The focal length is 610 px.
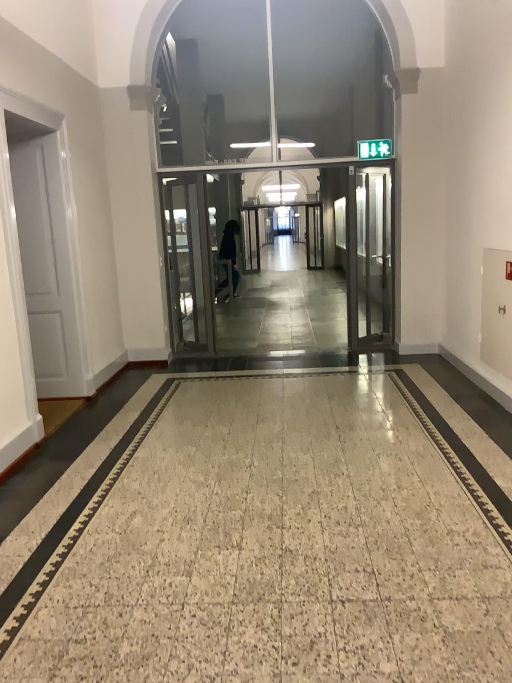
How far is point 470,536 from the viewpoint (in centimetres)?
290

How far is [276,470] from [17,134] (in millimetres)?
3332

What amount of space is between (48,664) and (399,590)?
1.37 meters

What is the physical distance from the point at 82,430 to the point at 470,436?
2.83m

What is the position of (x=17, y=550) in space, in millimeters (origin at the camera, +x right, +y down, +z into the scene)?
(-1164, 1019, 2979)

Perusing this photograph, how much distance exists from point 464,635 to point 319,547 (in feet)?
2.61

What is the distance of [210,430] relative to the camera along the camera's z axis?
14.8 ft

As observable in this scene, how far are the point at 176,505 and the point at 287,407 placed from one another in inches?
68.9

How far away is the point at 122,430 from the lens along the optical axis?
4594mm

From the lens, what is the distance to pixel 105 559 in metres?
2.87

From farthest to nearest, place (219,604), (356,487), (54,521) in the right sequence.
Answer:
(356,487), (54,521), (219,604)

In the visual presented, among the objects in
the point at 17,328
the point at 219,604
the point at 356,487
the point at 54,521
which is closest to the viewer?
the point at 219,604

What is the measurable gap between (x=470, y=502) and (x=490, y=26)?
3765 mm

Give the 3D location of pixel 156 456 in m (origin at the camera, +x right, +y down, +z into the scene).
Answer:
(-0.66, 0.77, 4.08)

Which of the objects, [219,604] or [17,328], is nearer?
[219,604]

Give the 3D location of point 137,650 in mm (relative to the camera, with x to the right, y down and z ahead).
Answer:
(-434, 1126, 2232)

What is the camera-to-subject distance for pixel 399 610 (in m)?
2.38

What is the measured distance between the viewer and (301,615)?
2.38 meters

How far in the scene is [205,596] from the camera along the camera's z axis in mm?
2538

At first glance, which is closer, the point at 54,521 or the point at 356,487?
the point at 54,521

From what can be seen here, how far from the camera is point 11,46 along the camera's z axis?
417 cm

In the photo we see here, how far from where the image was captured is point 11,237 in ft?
13.5
